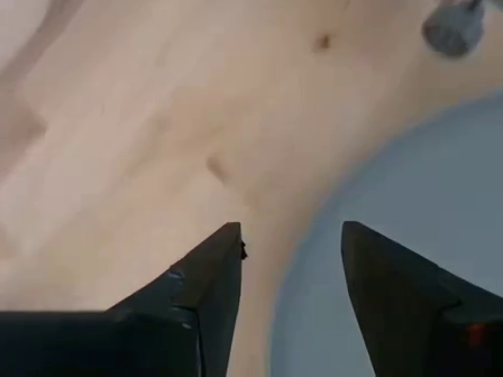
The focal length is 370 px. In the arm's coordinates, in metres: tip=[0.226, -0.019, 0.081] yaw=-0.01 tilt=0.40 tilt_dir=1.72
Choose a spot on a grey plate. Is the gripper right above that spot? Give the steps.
Grey plate: pixel (488, 190)
Going straight down, the gripper lands at: (291, 220)
Gap right in the image ≈ 0.105 m
Gap up in the image ≈ 0.016 m
Image right, in the arm's axes = (cos(yaw), sin(yaw)) = (cos(-0.01), sin(-0.01)) = (1.000, -0.010)
Image up, in the arm's axes = (-sin(yaw), cos(yaw)) = (0.010, 1.000)
Move = gap right · image right + gap up · image up = 0.105 · (1.000, -0.010) + 0.016 · (0.010, 1.000) = (0.105, 0.015) m
Target = tip + move = (0.226, -0.019) + (0.105, 0.015) = (0.331, -0.004) m
Length of the move = √(0.105² + 0.015²) = 0.106 m
Lined up (within 0.02 m)? 0.106 ≥ 0.02, so no
